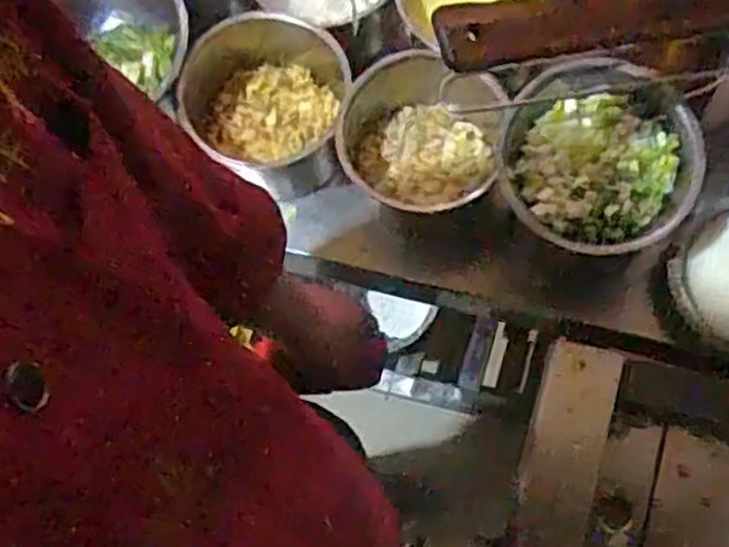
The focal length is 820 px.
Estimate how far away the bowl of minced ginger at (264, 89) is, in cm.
78.0
